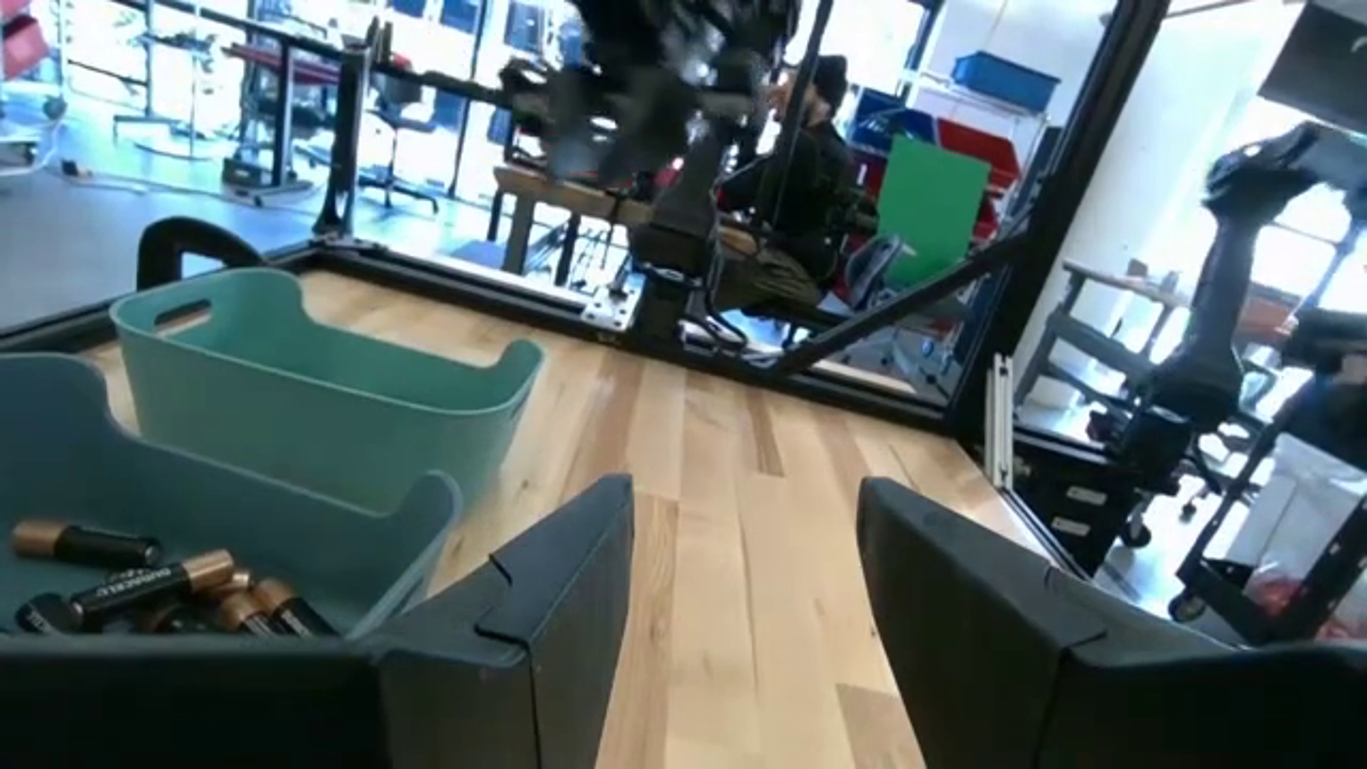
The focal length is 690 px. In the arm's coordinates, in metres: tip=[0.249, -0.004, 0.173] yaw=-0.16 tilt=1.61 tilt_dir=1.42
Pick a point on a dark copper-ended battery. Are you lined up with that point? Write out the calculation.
Dark copper-ended battery: pixel (54, 541)
Where the gripper would land if lowered vertically: below the image
Error right in the image: about -0.229 m
Error up in the image: about 0.139 m
Image right, in the arm's axes = (cos(yaw), sin(yaw)) = (cos(-0.16), sin(-0.16)) = (0.987, -0.159)
Image up, in the arm's axes = (-sin(yaw), cos(yaw)) = (0.159, 0.987)
Move = error right * image right + error up * image up = -0.229 * (0.987, -0.159) + 0.139 * (0.159, 0.987) = (-0.204, 0.174) m
New position = tip + move = (0.249, -0.004) + (-0.204, 0.174) = (0.045, 0.170) m
Length of the move = sqrt((-0.204)^2 + 0.174^2) = 0.268 m
Lined up (within 0.02 m)? 0.268 >= 0.02, so no
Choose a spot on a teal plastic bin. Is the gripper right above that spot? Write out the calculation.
Teal plastic bin: pixel (278, 394)
Where the gripper would land if lowered vertically: below the image
Error right in the image: about -0.186 m
Error up in the image: about 0.212 m
Image right, in the arm's axes = (cos(yaw), sin(yaw)) = (cos(-0.16), sin(-0.16)) = (0.987, -0.159)
Image up, in the arm's axes = (-sin(yaw), cos(yaw)) = (0.159, 0.987)
Move = error right * image right + error up * image up = -0.186 * (0.987, -0.159) + 0.212 * (0.159, 0.987) = (-0.150, 0.239) m
New position = tip + move = (0.249, -0.004) + (-0.150, 0.239) = (0.099, 0.235) m
Length of the move = sqrt((-0.150)^2 + 0.239^2) = 0.282 m
Lined up (within 0.02 m)? 0.282 >= 0.02, so no
